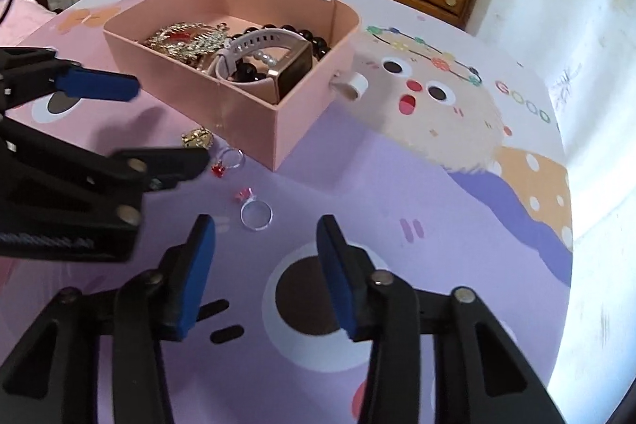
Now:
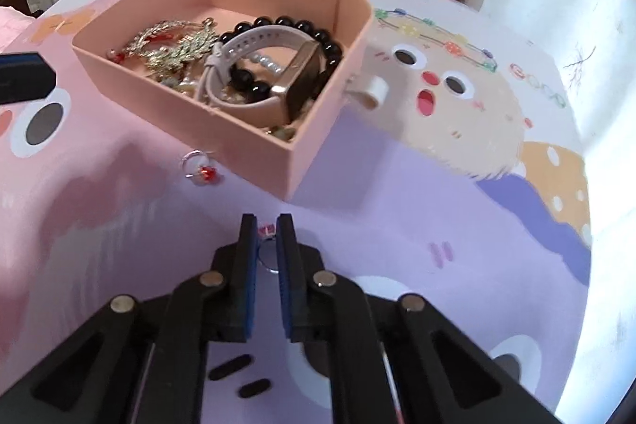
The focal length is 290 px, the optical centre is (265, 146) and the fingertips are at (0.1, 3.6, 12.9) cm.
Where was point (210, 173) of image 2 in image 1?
[209, 138]
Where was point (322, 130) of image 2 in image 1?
[309, 112]
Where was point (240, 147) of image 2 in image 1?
[236, 118]
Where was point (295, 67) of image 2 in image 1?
[288, 58]
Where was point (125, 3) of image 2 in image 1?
[149, 2]
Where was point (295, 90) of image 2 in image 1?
[287, 76]
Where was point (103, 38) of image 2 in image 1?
[129, 31]
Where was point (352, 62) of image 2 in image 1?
[338, 60]
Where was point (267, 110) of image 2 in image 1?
[261, 87]
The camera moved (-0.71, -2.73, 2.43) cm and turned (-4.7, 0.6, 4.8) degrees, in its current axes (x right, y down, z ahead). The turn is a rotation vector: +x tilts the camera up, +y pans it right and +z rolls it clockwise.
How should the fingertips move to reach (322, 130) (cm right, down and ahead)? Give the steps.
Same point in image 1: (309, 112)
Lens distortion: small
With the camera's turn undone = (309, 112) rotated by (4.7, -0.6, -4.8) degrees = (302, 84)
Parallax in y = 84 - 130 = -46 px
Pixels from centre = 84 - 146 = -62 px
Depth = (focal length · move down - pixels from centre · move ahead) / parallax = (290 · (-2.73) - (-62) · 2.43) / (-46) = (-791.7 - (-150.66)) / (-46) = -641.04 / (-46) = 13.9 cm
Right of the camera = (x - centre x) · depth / focal length = (322 - 265) · 13.9 / 290 = 2.7 cm
Down from the camera = (y - centre y) · depth / focal length = (130 - 146) · 13.9 / 290 = -0.8 cm
Offset = (right, down, depth) - fingertips = (2.7, -0.8, 13.9) - (0.1, 3.6, 12.9) = (2.6, -4.4, 1.0) cm
If I closed now, would that point be between the fingertips? no
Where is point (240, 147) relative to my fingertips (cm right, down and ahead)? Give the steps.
Same point in image 1: (236, 118)
Lens distortion: small
With the camera's turn undone = (236, 118) rotated by (4.7, -0.6, -4.8) degrees = (229, 96)
Parallax in y = 96 - 147 = -51 px
Pixels from centre = 96 - 146 = -50 px
Depth = (focal length · move down - pixels from centre · move ahead) / parallax = (290 · (-2.73) - (-50) · 2.43) / (-51) = (-791.7 - (-121.5)) / (-51) = -670.2 / (-51) = 13.1 cm
Right of the camera = (x - centre x) · depth / focal length = (240 - 265) · 13.1 / 290 = -1.1 cm
Down from the camera = (y - centre y) · depth / focal length = (147 - 146) · 13.1 / 290 = 0.0 cm
Offset = (right, down, depth) - fingertips = (-1.1, 0.0, 13.1) - (0.1, 3.6, 12.9) = (-1.2, -3.6, 0.2) cm
If I closed now, would that point be between the fingertips? no
